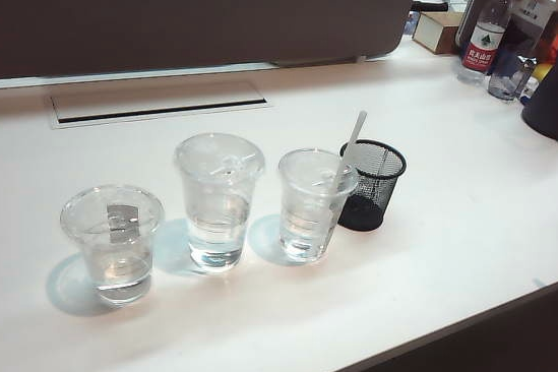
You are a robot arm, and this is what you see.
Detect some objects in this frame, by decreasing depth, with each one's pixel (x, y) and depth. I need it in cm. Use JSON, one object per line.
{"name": "brown cardboard box", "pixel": [436, 32], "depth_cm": 121.0}
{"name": "clear drinking glass", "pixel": [512, 71], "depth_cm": 104.2}
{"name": "black mesh pen holder", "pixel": [379, 166], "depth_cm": 64.8}
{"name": "clear drinking glass", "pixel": [311, 209], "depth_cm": 52.8}
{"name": "clear drinking glass", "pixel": [220, 172], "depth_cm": 47.3}
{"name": "clear drinking glass", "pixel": [114, 227], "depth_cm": 46.1}

